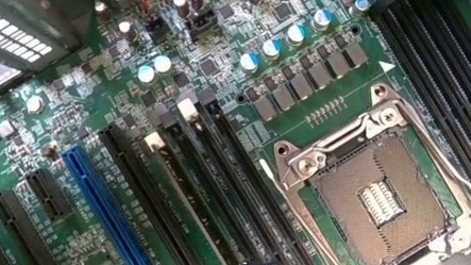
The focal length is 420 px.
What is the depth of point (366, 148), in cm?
20.4
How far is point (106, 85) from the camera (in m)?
0.207
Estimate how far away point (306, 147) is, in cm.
20.5
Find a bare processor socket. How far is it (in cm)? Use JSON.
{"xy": [382, 200], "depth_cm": 20.6}
